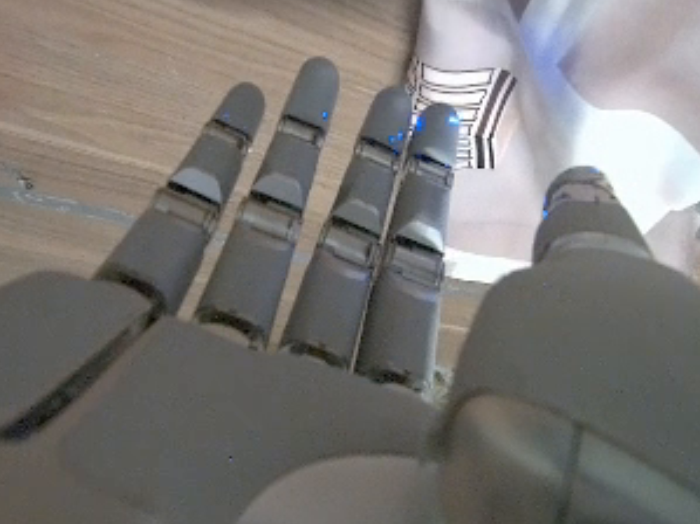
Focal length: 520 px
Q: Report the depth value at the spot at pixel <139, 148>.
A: About 28.9 centimetres.
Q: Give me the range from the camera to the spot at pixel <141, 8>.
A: About 20.1 centimetres.
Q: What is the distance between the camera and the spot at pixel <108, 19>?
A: About 20.7 centimetres.
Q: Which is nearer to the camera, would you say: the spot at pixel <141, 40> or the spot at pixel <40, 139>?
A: The spot at pixel <141, 40>.
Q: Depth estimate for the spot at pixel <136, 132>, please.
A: About 27.5 centimetres.
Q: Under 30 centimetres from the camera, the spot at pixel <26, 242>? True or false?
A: False.
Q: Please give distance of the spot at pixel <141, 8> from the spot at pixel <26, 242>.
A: About 27.6 centimetres.
